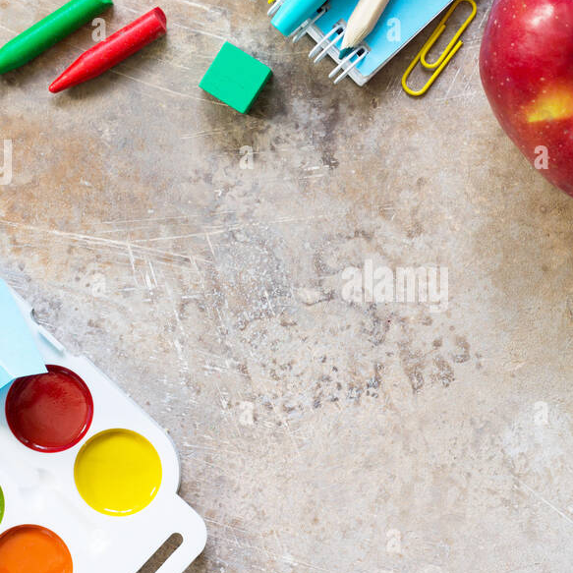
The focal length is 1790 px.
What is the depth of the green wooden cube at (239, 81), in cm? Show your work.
Opposite edges: (211, 63), (258, 92)
True span ~ 1.7 cm
Apparent span = sqrt((258 - 211)**2 + (92 - 63)**2) = 55 px
Depth = focal length * true span / apparent span = 1790 * 1.7 / 55 = 55.3 cm
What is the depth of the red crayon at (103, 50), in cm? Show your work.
Opposite edges: (49, 90), (165, 17)
True span ~ 4.3 cm
Apparent span = sqrt((165 - 49)**2 + (90 - 17)**2) = 137 px
Depth = focal length * true span / apparent span = 1790 * 4.3 / 137 = 56.2 cm
